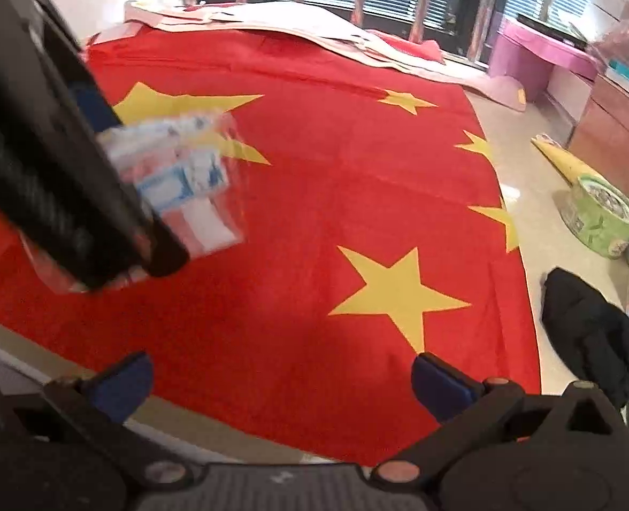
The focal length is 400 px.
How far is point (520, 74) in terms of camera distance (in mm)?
620

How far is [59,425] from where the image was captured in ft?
0.217

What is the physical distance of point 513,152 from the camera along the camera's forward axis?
0.419m

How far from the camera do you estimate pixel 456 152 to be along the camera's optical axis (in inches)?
14.58

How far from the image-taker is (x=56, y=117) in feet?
0.204

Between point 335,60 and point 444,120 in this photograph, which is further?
point 335,60

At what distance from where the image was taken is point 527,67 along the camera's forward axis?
0.602 m

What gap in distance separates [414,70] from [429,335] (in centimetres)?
53.1

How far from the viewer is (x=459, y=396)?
0.101 m

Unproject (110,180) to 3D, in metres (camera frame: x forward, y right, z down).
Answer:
(0.079, -0.045, -0.017)

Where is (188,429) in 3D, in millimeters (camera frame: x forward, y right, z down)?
(145, -50, 71)

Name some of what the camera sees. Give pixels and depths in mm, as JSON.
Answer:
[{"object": "green tape roll", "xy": [601, 217], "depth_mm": 278}, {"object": "red cloth", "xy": [337, 197], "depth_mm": 279}]

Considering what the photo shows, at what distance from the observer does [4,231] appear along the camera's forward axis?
0.676ft

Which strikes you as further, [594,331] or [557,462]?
[594,331]

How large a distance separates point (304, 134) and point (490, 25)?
68.3 cm

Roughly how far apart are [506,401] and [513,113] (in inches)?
23.21

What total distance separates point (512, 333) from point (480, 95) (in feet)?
1.639

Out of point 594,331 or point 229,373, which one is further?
point 594,331
